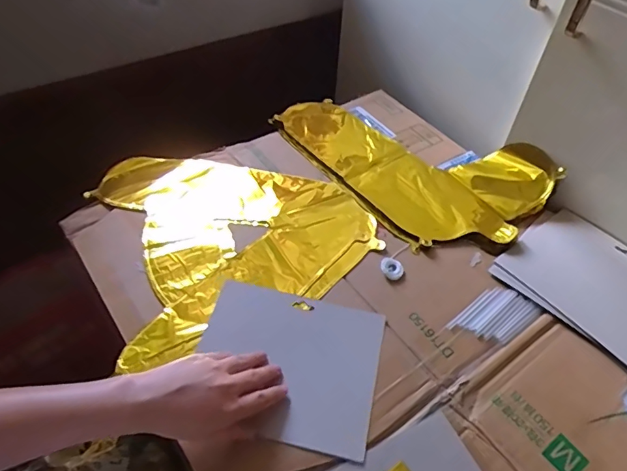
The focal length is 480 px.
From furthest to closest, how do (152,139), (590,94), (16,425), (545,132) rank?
1. (152,139)
2. (545,132)
3. (590,94)
4. (16,425)

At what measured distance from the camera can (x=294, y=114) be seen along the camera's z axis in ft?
2.703

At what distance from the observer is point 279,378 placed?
50.8 centimetres

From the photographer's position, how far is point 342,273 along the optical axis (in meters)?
0.610

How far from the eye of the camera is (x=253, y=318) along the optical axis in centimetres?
57.5

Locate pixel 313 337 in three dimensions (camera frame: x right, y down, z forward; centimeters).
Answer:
(0.0, 11.7, 55.8)

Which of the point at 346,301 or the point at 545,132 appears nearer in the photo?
the point at 346,301

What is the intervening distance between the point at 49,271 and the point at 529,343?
1063 millimetres

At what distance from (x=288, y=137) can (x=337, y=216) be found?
188mm

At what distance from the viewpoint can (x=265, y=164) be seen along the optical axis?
753 millimetres

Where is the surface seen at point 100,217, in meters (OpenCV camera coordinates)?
(-0.298, -0.025, 0.676)

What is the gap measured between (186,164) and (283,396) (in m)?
0.405

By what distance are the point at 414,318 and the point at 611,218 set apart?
1.052 ft

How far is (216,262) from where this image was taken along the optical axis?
615mm

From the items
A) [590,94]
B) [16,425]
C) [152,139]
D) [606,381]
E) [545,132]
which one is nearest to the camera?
[16,425]

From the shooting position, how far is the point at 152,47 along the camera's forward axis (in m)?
0.965

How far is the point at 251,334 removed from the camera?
568 millimetres

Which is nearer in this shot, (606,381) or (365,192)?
(606,381)

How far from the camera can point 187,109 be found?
1.106 metres

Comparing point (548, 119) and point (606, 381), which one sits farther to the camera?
point (548, 119)

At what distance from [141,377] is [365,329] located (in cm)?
24.8

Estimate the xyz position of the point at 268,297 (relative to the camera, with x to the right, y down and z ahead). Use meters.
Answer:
(-0.054, 0.074, 0.583)

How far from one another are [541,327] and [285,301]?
0.303 metres
